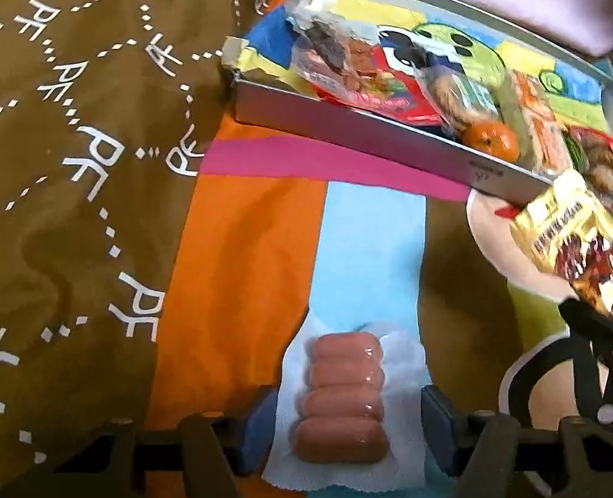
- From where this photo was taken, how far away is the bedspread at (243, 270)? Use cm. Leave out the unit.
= 20.4
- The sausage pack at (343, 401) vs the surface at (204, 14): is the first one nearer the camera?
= Yes
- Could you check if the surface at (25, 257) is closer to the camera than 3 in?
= No
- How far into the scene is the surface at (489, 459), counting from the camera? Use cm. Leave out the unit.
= 7.1
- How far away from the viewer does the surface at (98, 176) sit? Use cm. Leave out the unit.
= 16.3
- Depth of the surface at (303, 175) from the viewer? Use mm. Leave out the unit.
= 244
